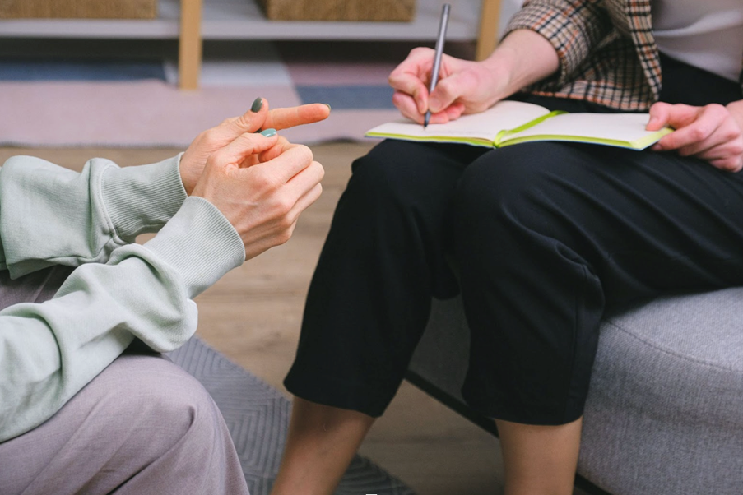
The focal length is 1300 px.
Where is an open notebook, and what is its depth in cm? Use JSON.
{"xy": [529, 128], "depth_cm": 121.5}
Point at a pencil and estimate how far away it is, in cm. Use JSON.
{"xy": [438, 56], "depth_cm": 127.4}
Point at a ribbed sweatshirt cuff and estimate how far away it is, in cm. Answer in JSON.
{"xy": [199, 244], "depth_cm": 93.9}
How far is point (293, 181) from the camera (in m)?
0.992
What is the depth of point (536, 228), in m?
1.114
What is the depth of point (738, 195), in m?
1.163
